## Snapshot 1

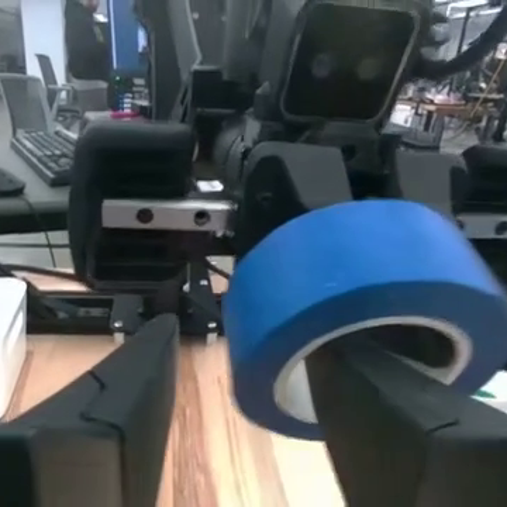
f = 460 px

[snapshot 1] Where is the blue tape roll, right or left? Right
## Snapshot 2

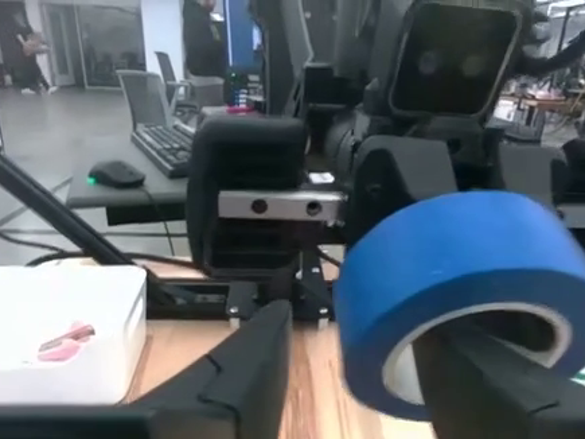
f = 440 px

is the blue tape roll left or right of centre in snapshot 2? Right
